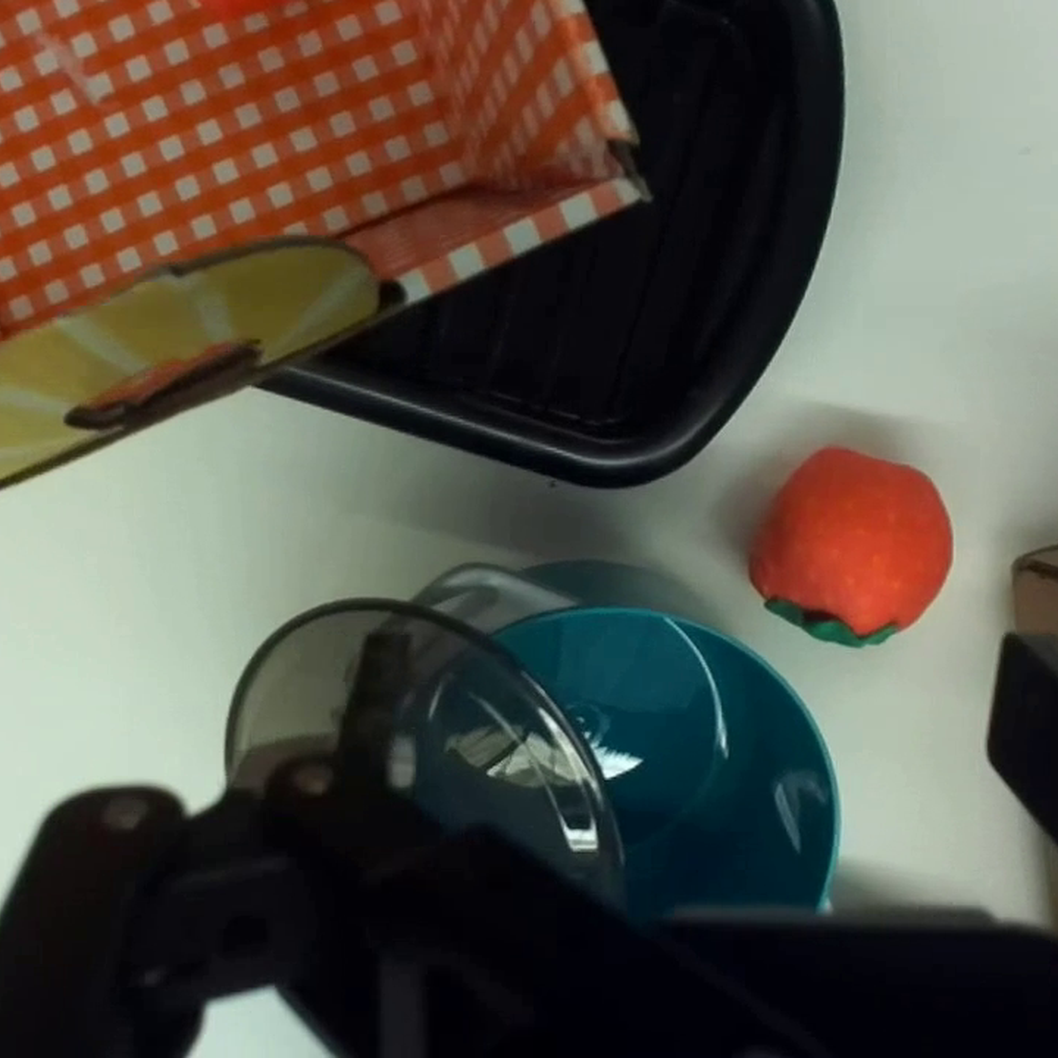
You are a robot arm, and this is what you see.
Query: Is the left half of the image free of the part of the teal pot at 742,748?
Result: Yes.
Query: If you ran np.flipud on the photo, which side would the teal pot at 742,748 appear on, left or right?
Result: Right.
